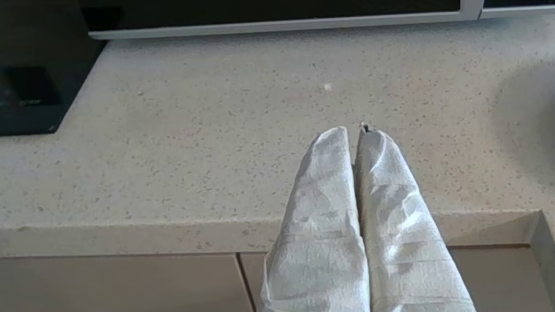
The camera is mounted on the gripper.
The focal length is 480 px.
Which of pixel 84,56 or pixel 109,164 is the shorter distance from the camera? Pretty sure it's pixel 109,164.
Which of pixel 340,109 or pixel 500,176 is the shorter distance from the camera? Pretty sure it's pixel 500,176.
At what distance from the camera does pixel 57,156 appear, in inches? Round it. Its depth is about 15 inches.
